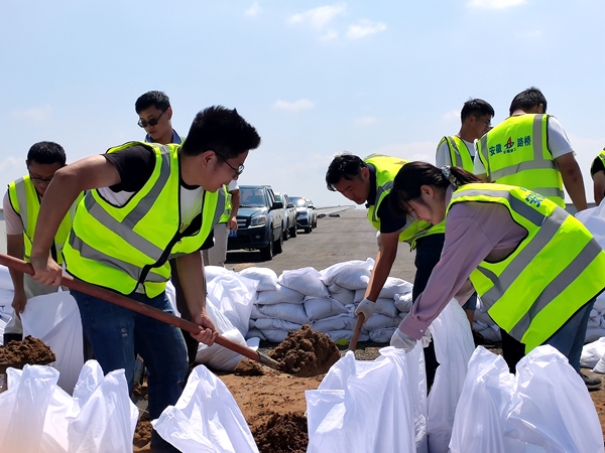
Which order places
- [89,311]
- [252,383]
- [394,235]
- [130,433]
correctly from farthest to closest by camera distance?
[252,383]
[394,235]
[89,311]
[130,433]

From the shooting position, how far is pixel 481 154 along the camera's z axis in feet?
14.0

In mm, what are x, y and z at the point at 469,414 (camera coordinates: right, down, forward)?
(499, 562, 2035)

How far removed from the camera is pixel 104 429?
2.01 m

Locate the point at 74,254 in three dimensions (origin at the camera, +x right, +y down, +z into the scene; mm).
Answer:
(-852, 103, 2541)

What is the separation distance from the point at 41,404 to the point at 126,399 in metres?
0.27

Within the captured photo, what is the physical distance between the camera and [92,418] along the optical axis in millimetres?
1999

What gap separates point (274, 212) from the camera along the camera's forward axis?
13188 millimetres

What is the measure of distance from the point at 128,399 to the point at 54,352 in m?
1.79

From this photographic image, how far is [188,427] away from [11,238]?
7.97 feet

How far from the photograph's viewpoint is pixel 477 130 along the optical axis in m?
4.89

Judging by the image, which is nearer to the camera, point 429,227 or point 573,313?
point 573,313

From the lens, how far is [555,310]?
2178 millimetres

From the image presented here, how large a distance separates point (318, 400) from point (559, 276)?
888 mm

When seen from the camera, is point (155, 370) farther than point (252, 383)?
No

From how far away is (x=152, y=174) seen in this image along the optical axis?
2.35 metres

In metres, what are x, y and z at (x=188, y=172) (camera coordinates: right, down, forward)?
(-0.41, -0.19, 2.42)

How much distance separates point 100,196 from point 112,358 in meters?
0.59

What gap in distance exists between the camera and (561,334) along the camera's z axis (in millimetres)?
2203

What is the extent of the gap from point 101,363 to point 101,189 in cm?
63

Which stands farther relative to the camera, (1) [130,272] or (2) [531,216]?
(1) [130,272]

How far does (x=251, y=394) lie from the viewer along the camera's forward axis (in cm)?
388

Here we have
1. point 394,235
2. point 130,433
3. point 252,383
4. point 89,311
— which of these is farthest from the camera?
point 252,383
